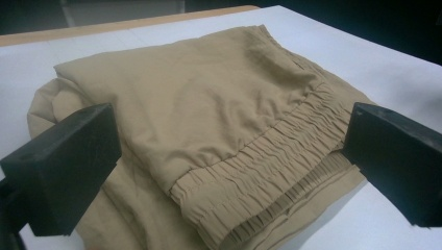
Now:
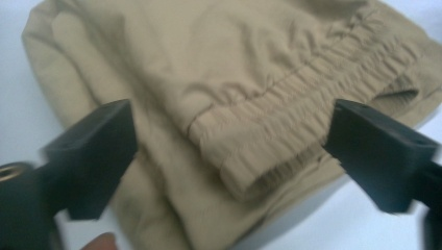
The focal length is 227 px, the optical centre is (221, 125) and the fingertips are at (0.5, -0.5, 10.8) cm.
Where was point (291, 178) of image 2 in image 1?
[262, 231]
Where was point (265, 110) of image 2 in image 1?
[237, 170]
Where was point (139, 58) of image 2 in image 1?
[128, 130]
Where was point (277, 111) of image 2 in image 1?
[248, 170]
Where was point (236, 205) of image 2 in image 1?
out of view
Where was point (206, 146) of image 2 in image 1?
[185, 205]
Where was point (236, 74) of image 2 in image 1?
[211, 139]
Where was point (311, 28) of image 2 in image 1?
[274, 97]
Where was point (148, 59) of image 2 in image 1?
[136, 131]
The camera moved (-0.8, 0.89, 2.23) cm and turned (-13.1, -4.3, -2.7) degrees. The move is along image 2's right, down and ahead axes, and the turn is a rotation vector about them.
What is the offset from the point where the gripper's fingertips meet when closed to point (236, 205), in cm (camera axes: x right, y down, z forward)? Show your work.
Same point in image 1: out of view, so can't triangulate
Estimated depth ≈ 12.5 cm
Right of the camera = (x − centre x) × depth ÷ focal length = (236 − 221) × 12.5 ÷ 227 = 0.8 cm
Down from the camera = (y − centre y) × depth ÷ focal length = (205 − 125) × 12.5 ÷ 227 = 4.4 cm
From the fingertips = (right, down, depth) − fingertips = (0.8, 4.4, 12.5) − (0.5, -0.5, 10.8) = (0.3, 4.9, 1.7) cm
Between the fingers? no
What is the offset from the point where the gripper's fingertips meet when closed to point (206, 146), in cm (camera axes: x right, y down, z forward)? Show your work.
Same point in image 1: (185, 205)
Lens distortion: small
With the camera's turn undone = (185, 205) rotated by (13.1, 4.3, 2.7) degrees = (201, 148)
Parallax in x = 201 − 206 = -5 px, too small to triangulate
Estimated depth ≈ 13.3 cm
Right of the camera = (x − centre x) × depth ÷ focal length = (206 − 221) × 13.3 ÷ 227 = -0.9 cm
Down from the camera = (y − centre y) × depth ÷ focal length = (146 − 125) × 13.3 ÷ 227 = 1.2 cm
From the fingertips = (right, down, depth) − fingertips = (-0.9, 1.2, 13.3) − (0.5, -0.5, 10.8) = (-1.4, 1.7, 2.5) cm
Between the fingers? no
